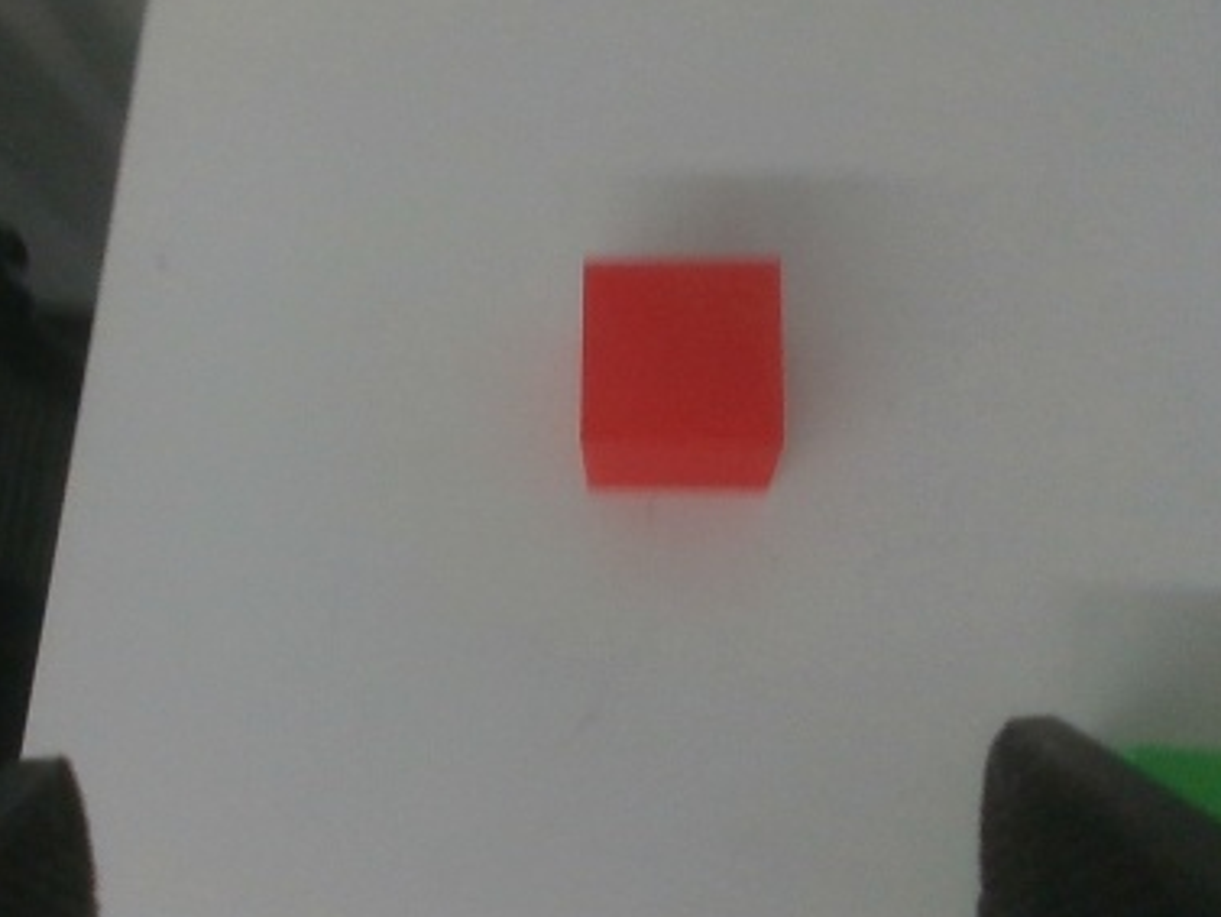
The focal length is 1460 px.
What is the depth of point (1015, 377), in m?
0.399
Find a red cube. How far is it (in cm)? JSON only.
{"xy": [688, 374], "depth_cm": 35.4}
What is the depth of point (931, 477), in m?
0.395
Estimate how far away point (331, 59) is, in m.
0.453
